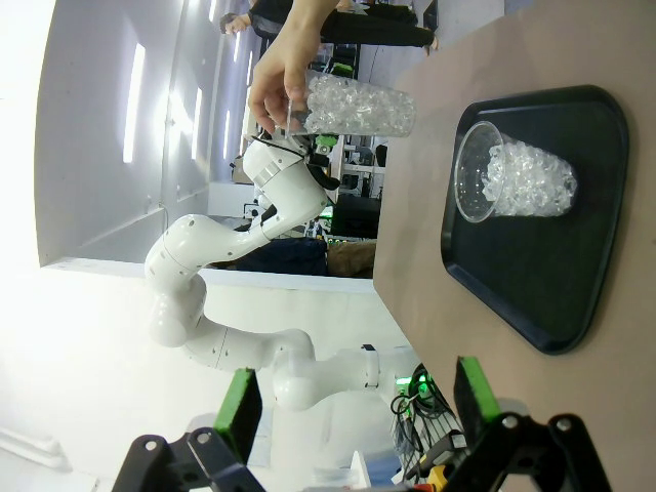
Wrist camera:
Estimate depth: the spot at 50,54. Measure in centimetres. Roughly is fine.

It's about 163 cm away.

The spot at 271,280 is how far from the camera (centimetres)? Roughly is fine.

Looks like 205 cm.

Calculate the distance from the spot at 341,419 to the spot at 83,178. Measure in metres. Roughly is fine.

roughly 2.54 m

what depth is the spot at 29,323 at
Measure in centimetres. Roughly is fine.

Its depth is about 178 cm.

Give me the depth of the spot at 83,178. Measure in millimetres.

Depth: 2312 mm.

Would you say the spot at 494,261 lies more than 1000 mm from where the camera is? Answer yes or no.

no

